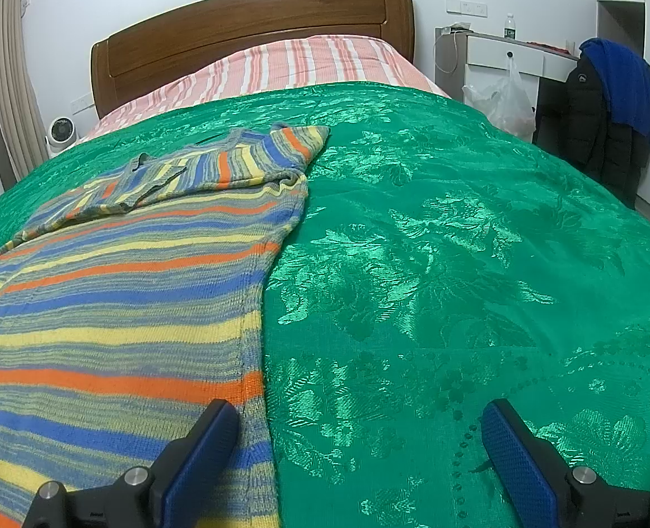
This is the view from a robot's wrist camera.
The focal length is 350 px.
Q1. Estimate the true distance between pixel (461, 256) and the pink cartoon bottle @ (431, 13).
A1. I can't see the pink cartoon bottle here.

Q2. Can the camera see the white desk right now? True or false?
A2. True

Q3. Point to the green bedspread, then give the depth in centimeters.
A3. (493, 290), 14.2 cm

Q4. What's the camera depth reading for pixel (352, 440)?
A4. That's 9.0 cm.

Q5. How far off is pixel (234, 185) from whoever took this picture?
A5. Close to 25.8 cm.

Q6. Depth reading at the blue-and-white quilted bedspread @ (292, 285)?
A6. I don't see any blue-and-white quilted bedspread in this image.

